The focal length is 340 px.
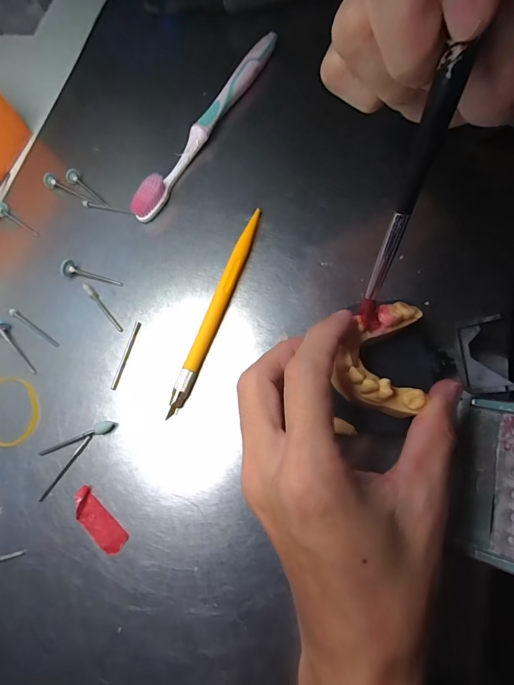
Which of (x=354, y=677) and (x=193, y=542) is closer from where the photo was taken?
(x=354, y=677)

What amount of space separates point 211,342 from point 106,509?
0.108 meters

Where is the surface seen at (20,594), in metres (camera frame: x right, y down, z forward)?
(-0.125, 0.133, 0.179)

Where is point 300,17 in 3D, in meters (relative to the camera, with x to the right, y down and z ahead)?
(0.036, -0.272, 0.284)

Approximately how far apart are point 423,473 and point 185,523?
4.82 inches

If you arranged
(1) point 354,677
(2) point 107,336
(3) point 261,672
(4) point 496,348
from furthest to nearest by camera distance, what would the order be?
(2) point 107,336, (4) point 496,348, (3) point 261,672, (1) point 354,677

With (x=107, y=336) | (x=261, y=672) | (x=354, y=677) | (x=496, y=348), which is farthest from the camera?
(x=107, y=336)

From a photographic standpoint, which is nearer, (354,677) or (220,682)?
(354,677)

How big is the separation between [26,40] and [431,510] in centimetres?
49.1

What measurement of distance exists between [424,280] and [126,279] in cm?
19.0

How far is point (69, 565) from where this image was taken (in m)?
0.181

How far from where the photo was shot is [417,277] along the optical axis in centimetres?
20.7

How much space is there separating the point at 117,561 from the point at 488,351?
0.233 m

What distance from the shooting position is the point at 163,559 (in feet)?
0.576

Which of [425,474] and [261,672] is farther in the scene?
[261,672]

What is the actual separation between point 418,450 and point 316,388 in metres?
0.054

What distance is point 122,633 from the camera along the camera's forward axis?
0.168 metres

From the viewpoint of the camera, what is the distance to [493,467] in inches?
6.50

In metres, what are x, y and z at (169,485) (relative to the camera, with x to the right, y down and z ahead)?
(-0.048, 0.079, 0.186)

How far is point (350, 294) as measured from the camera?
208 millimetres

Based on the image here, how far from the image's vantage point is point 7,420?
205 mm

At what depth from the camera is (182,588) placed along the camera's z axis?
0.171 meters

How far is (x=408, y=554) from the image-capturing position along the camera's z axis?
0.116 metres
